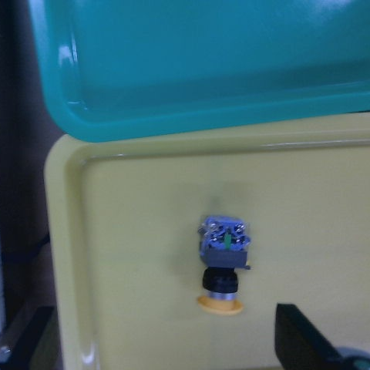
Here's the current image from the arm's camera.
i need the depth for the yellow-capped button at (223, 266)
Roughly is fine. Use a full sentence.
The range from the camera to the yellow-capped button at (223, 266) is 11 in.
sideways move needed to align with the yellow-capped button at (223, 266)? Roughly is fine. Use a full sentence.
Seen from the wrist camera, the yellow-capped button at (223, 266) is offset from the fingertips by 2 in right.
